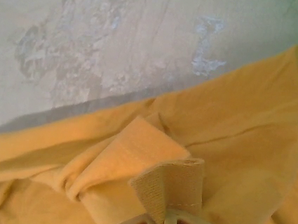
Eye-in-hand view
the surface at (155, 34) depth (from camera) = 29.0 centimetres
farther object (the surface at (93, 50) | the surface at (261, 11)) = The surface at (93, 50)
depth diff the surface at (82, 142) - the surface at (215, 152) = 7.5 centimetres
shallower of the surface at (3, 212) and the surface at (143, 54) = The surface at (143, 54)
